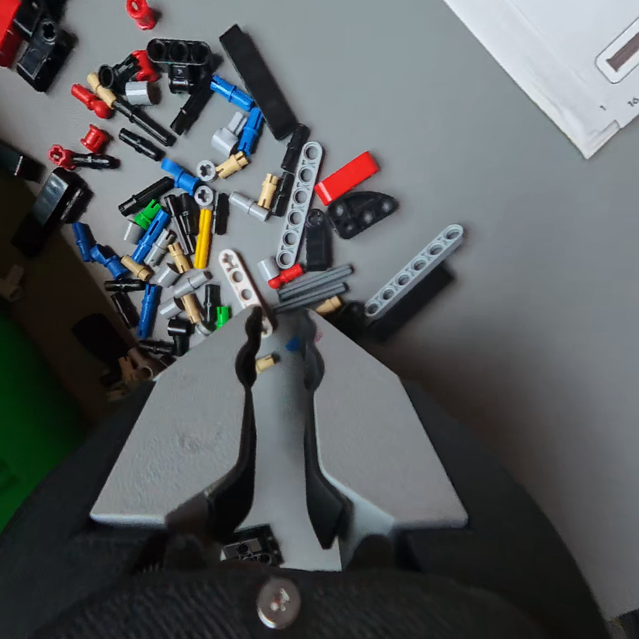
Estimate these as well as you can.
> What depth would a depth sensor at the camera report for the red tile at (346, 177) (meters)? Format: JSON
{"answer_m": 0.141}
> Work out how far the long grey beam at (413, 270) is from the camera's viewpoint. Give it in meters. Format: JSON
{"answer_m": 0.149}
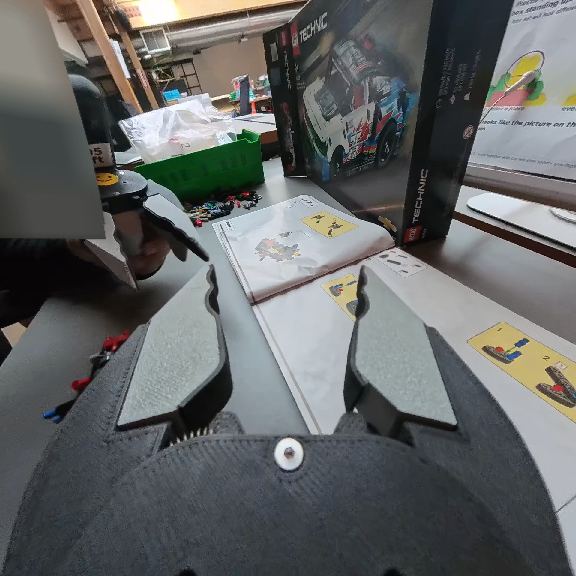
> What depth would a depth sensor at the camera report for the open instruction booklet at (296, 249) (meters)? Format: JSON
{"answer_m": 0.332}
> Work out how far the spot at pixel (43, 286) is from the camera's viewpoint. Give it in meters. Format: JSON
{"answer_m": 0.386}
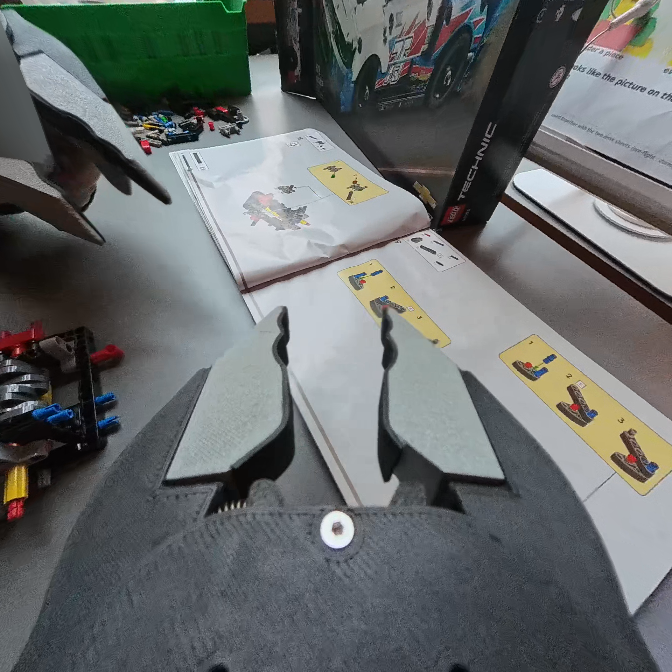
> What depth would a depth sensor at the camera report for the upright box at (418, 109) (meters)? Format: JSON
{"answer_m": 0.259}
> Work out how far the green bin at (145, 47) is from the camera's viewpoint. Give it in meters. Format: JSON
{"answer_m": 0.384}
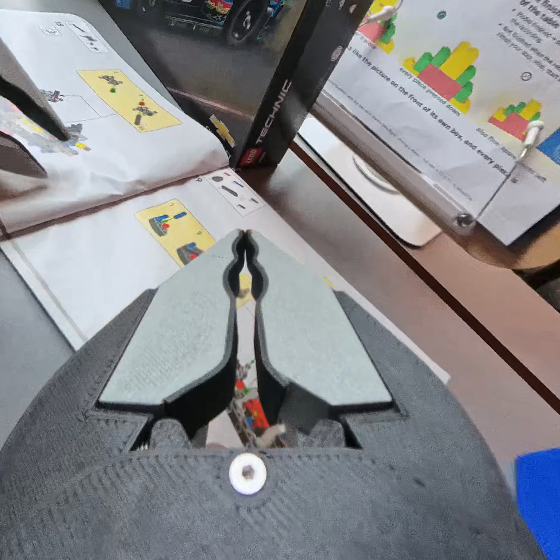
> What depth would a depth sensor at the camera report for the upright lego box at (217, 25) (meters)? Format: JSON
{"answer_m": 0.243}
> Work out how far the spot at pixel (200, 139) is from the camera's viewpoint. Give it in meters. Format: JSON
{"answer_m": 0.265}
